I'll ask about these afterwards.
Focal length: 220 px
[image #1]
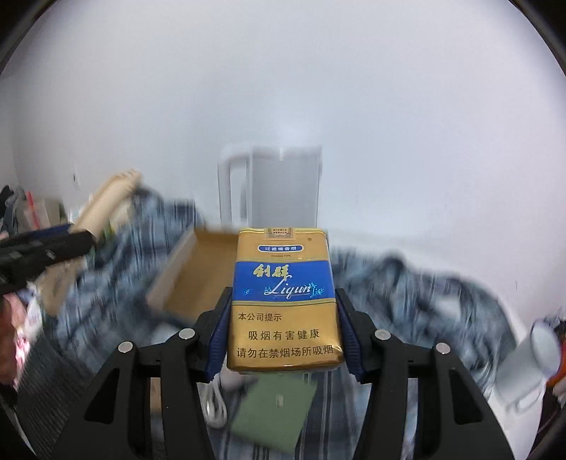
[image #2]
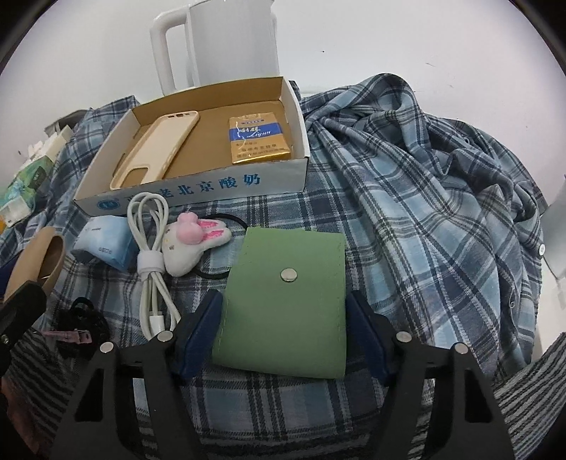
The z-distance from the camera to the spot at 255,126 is 21 cm.
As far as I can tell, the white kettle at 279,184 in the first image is 37 cm from the camera.
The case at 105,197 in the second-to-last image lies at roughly 13 cm from the camera.
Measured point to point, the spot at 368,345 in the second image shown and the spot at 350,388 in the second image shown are 4 cm apart.
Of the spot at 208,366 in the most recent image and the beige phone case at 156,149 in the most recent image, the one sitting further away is the beige phone case at 156,149 in the most recent image.
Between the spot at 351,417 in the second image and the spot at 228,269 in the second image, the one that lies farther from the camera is the spot at 228,269 in the second image.
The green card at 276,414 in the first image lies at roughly 17 cm from the camera.
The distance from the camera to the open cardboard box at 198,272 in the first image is 36 cm.
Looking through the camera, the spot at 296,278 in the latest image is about 12 cm away.
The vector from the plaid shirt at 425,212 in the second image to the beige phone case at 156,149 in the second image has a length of 30 cm.
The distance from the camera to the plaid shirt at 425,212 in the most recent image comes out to 16 cm.
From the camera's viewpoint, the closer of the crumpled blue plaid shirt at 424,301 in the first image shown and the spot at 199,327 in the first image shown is the spot at 199,327 in the first image shown.
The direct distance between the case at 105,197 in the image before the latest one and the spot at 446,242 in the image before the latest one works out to 69 cm.
